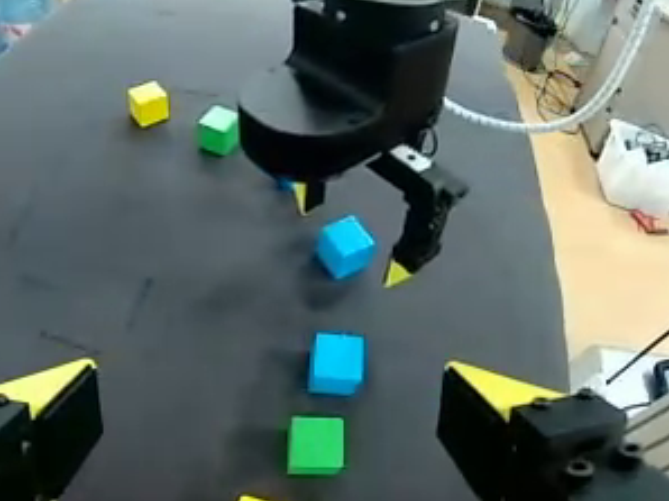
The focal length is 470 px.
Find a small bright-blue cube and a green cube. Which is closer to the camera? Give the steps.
Small bright-blue cube: at (344, 248), depth ≈ 33.4 cm
Green cube: at (315, 439), depth ≈ 24.1 cm
Compare the depths: 24.1 < 33.4
Answer: green cube
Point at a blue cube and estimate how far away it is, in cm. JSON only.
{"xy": [340, 353], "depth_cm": 27.9}
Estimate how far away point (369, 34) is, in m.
0.202
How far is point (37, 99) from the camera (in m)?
0.487
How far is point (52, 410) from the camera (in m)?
0.081
